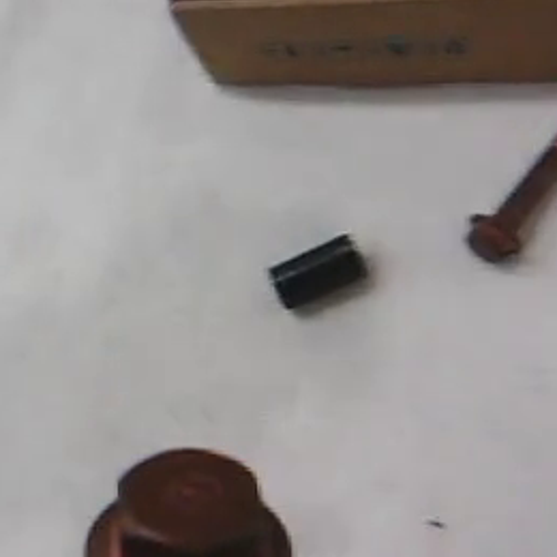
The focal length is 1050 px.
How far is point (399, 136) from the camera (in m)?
0.425
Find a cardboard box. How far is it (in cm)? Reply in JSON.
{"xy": [258, 28], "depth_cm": 41.1}
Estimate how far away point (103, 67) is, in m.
0.500
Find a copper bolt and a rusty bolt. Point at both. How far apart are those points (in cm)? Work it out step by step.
Copper bolt: pixel (495, 234), depth ≈ 37.2 cm
Rusty bolt: pixel (187, 553), depth ≈ 9.0 cm
Difference across the image ≈ 12.6 cm
Depth difference = 37.2 - 9.0 = 28.2 cm
Distance = sqrt(difference across the image^2 + depth difference^2) = sqrt(12.6^2 + 28.2^2) = 30.9 cm
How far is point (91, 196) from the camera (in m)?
0.472
